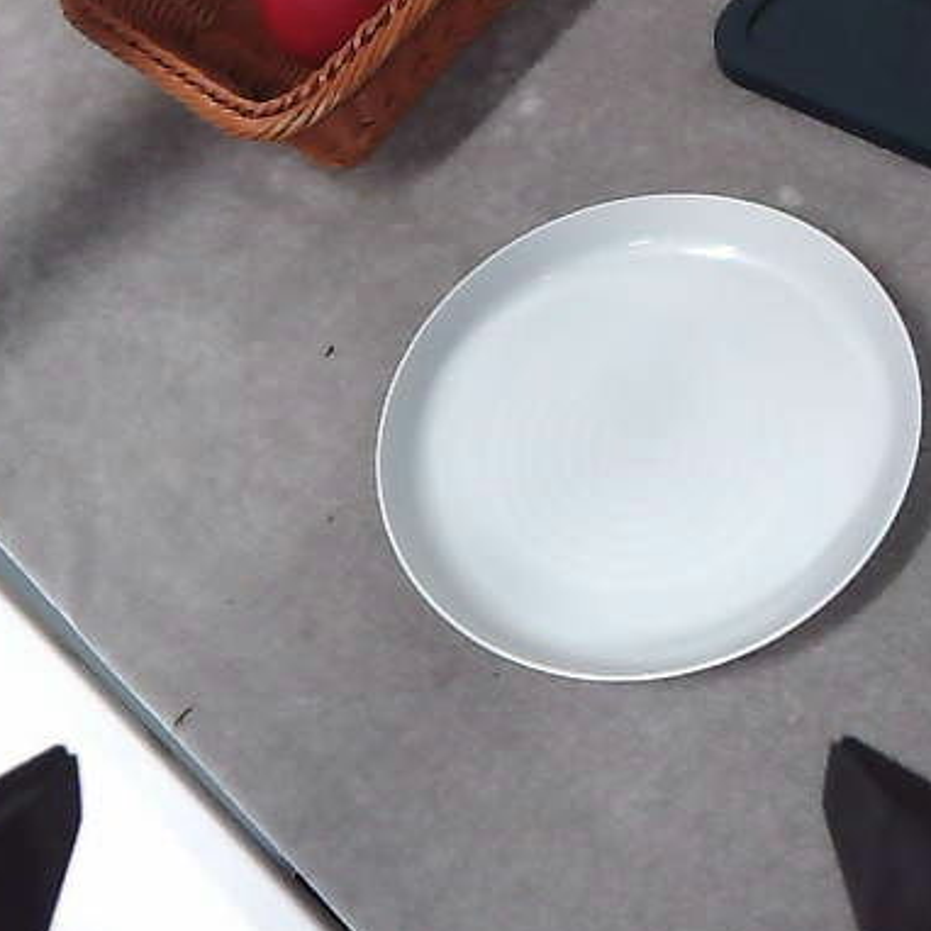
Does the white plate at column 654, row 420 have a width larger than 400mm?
No.
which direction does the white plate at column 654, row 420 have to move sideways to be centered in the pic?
left
